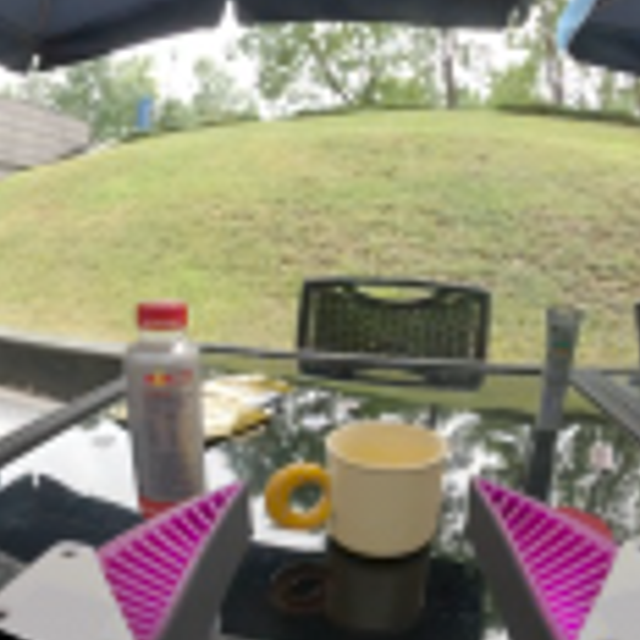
checking depth order, the spot at pixel (251,57) or the spot at pixel (631,41) nearer the camera? Return JSON. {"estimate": "spot at pixel (631,41)"}
checking depth order, the spot at pixel (582,427) or the spot at pixel (41,124) nearer the camera? Return JSON. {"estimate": "spot at pixel (582,427)"}
checking depth order, the spot at pixel (256,383) or the spot at pixel (609,85) nearer the camera? Return JSON. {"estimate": "spot at pixel (256,383)"}
Looking at this photo, what's the depth of the spot at pixel (212,140) (cm)? Return JSON. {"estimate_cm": 491}
Taking depth into account, what's the distance between the spot at pixel (609,85) and the spot at pixel (251,57) (cm)? Return JSON. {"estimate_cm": 389}
Can you estimate how far the spot at pixel (631,41) is from the spot at pixel (582,427) (cm)? Return JSON. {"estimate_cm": 192}
